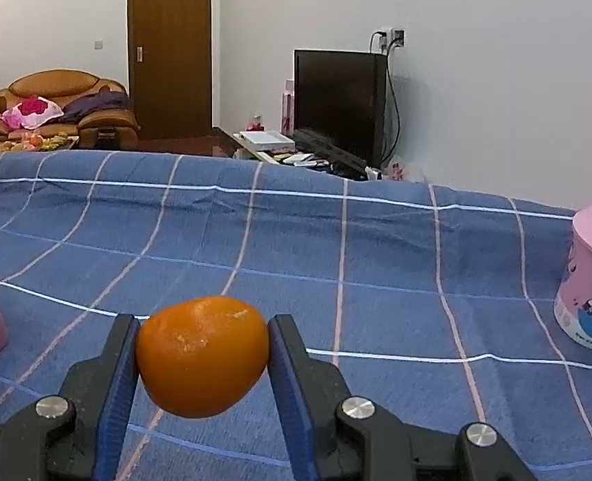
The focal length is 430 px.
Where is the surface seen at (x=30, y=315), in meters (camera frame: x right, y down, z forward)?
(-0.189, 0.058, 0.261)

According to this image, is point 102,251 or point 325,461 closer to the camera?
point 325,461

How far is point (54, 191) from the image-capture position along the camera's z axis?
0.424 meters

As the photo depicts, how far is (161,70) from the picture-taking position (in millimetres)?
3956

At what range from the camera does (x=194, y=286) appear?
0.326 meters

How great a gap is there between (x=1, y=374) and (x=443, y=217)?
0.376 metres

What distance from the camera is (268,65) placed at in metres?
2.909

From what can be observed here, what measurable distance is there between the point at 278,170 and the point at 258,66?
2977mm

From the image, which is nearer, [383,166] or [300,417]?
[300,417]

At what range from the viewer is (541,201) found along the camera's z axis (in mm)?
1061

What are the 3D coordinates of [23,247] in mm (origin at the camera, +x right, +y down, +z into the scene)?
(-261, 10, 351)

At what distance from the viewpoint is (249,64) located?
10.761 feet

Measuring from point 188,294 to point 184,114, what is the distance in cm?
429.3

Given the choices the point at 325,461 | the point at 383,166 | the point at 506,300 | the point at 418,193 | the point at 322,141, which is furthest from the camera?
the point at 322,141

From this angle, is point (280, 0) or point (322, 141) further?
point (280, 0)

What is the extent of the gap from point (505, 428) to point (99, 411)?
216 mm

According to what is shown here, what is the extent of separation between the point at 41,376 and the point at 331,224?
0.891ft

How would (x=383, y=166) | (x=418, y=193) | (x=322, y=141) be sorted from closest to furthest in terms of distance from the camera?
(x=418, y=193), (x=383, y=166), (x=322, y=141)

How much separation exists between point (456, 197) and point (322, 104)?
5.307ft

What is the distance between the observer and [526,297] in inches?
13.65

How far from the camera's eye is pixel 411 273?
1.210 ft

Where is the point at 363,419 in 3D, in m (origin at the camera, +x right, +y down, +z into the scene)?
(0.014, 0.035, 0.078)

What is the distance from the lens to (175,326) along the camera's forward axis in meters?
0.106
